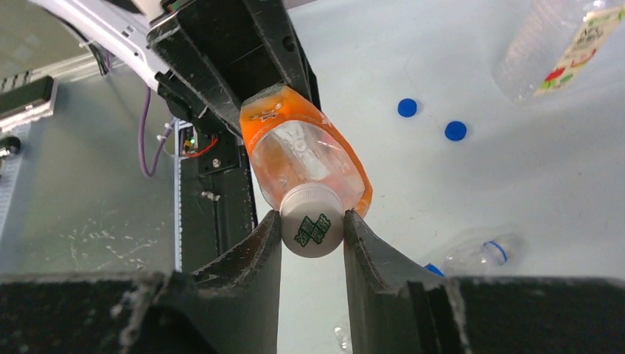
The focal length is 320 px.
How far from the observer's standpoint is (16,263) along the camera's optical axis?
0.532 m

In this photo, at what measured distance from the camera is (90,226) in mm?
536

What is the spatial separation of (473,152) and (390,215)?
0.523ft

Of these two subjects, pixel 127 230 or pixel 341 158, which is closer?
pixel 341 158

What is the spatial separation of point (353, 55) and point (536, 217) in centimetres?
40.1

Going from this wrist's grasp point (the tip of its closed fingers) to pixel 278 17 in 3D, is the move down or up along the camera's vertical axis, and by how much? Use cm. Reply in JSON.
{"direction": "up", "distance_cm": 11.4}

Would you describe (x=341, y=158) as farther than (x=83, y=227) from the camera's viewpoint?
No

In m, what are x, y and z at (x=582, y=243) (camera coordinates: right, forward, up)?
(0.334, 0.391, -0.083)

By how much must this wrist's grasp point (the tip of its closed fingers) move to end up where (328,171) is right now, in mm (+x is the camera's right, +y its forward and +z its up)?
(7, 6, 21)

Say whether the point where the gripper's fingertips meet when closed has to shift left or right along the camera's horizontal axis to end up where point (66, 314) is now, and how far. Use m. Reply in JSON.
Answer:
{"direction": "left", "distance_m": 0.025}

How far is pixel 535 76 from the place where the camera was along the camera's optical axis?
0.436m

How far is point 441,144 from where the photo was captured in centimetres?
48.5

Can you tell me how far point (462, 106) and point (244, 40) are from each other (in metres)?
0.410

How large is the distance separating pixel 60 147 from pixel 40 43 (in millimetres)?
291

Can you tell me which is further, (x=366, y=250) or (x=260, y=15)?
(x=260, y=15)

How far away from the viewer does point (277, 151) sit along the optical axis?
0.168 meters

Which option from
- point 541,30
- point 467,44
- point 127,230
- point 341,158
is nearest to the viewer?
point 341,158

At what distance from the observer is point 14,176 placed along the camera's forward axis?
62.2 cm

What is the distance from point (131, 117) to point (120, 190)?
0.536 feet

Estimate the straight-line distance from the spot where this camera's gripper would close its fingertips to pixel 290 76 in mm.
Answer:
102

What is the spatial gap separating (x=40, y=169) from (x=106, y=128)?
0.481 feet

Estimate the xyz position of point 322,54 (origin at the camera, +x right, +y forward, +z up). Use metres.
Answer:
(0.014, 0.613, 0.238)

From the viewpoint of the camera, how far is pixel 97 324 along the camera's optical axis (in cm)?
3.2

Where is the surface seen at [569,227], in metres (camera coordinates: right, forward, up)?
(0.326, 0.402, -0.064)

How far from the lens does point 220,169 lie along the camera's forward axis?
53.1cm

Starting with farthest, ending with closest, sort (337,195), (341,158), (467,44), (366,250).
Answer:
1. (467,44)
2. (341,158)
3. (337,195)
4. (366,250)

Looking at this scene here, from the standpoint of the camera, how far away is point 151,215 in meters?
0.522
